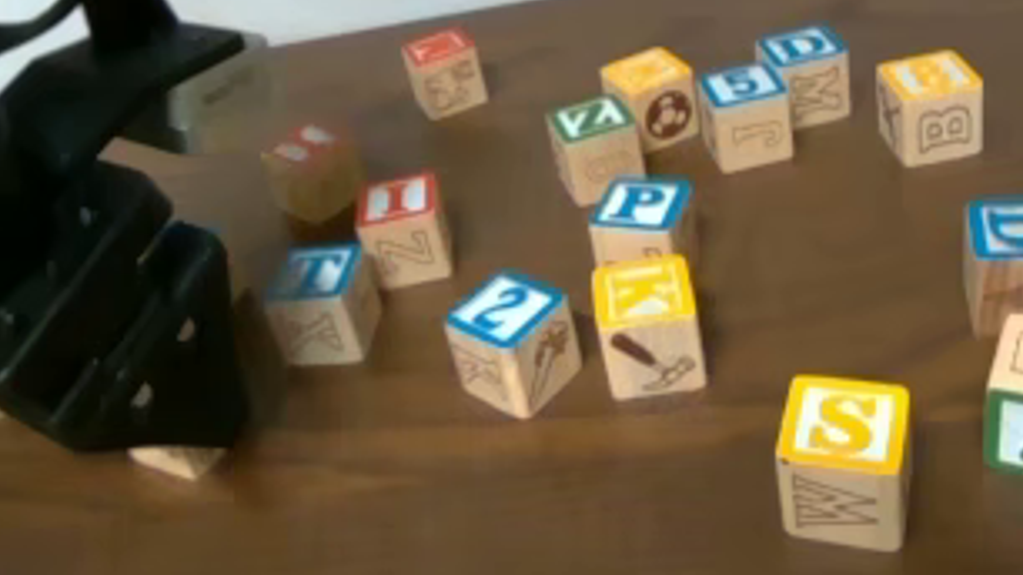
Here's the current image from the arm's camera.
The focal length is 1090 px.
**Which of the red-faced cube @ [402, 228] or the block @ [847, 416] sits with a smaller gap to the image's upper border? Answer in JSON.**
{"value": "the red-faced cube"}

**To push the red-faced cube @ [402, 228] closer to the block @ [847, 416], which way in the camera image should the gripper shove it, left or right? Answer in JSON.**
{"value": "right"}

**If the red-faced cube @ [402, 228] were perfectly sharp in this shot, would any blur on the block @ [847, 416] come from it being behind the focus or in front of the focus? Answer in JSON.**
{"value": "in front of the focus"}

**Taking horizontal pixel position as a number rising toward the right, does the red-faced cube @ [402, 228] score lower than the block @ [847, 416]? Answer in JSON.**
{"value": "yes"}

